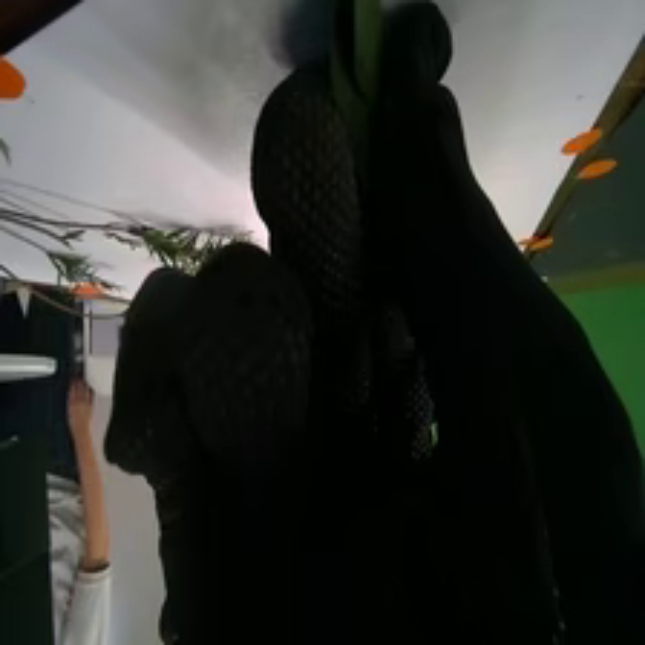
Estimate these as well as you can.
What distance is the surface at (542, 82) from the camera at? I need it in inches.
about 4.0 in
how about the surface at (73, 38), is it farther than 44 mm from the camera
yes
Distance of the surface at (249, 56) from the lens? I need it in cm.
about 8.6 cm
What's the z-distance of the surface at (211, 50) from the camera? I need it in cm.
about 8.4 cm
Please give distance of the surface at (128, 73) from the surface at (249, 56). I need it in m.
about 0.034 m
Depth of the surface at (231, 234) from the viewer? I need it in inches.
about 7.2 in
